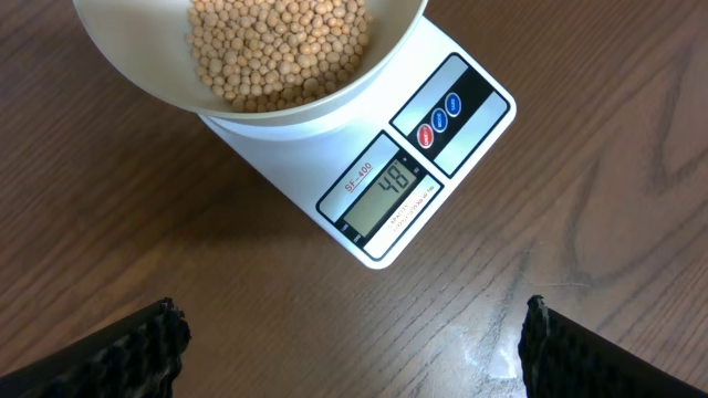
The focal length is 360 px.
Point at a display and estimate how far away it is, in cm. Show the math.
Pixel: (394, 182)
Edge pixels: (354, 228), (407, 169)
Size in the image = √((407 - 354)² + (228 - 169)²) = 79 px
Real size ≈ 5.3 cm
Distance = focal length · real size / size in the image = 360 · 5.3 / 79 = 24.2 cm
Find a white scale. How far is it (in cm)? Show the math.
Pixel: (370, 176)
Edge pixels: (289, 197), (438, 29)
Size in the image = √((438 - 289)² + (197 - 29)²) = 225 px
Real size ≈ 15.3 cm
Distance = focal length · real size / size in the image = 360 · 15.3 / 225 = 24.5 cm
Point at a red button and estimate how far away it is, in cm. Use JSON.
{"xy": [424, 131], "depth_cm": 24.2}
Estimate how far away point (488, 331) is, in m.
0.245
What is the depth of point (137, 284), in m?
0.246
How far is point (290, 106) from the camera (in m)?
0.211
